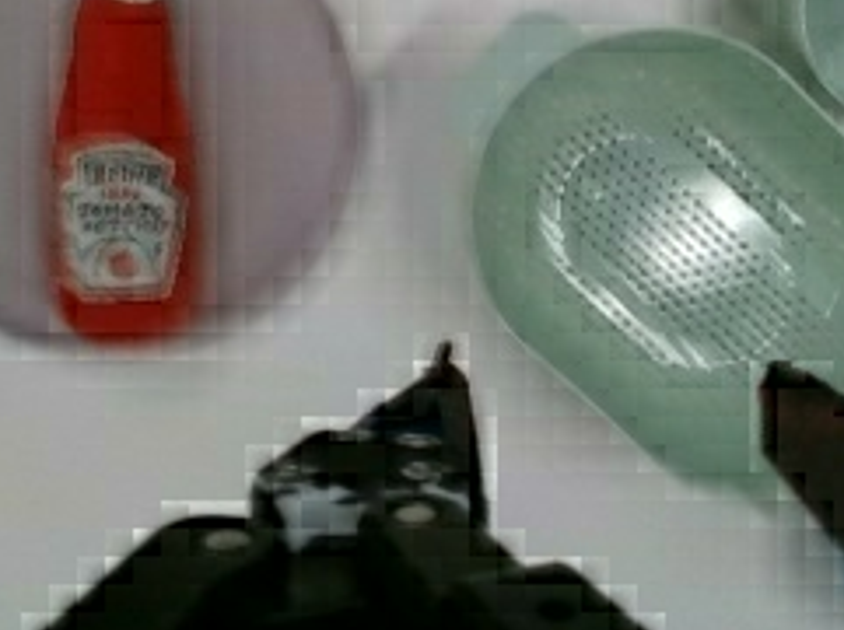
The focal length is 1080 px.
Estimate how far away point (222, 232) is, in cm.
54.2
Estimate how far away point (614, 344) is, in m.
0.526
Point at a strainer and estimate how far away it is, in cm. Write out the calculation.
Position in the image: (705, 246)
Edge pixels: (589, 397), (843, 137)
Apparent size = sqrt((843 - 589)^2 + (397 - 137)^2) = 363 px
Physical size ≈ 17.5 cm
Depth = focal length * physical size / apparent size = 1080 * 17.5 / 363 = 52.1 cm
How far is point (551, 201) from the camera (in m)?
0.529
